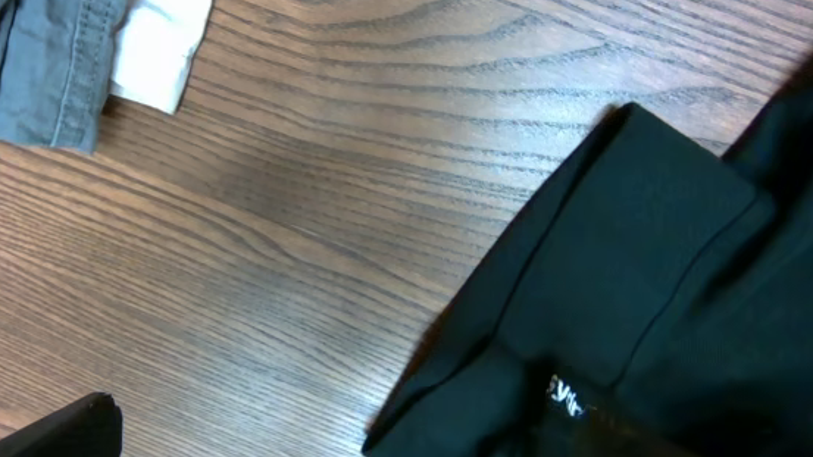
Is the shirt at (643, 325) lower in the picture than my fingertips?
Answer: No.
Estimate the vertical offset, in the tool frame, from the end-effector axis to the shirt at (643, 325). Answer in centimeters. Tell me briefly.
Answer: The gripper should go 4.9cm down.
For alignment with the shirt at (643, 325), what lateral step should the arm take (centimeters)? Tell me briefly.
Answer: 13.0cm right, approximately.
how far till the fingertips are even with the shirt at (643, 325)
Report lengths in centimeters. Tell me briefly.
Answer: 10.4cm ahead.
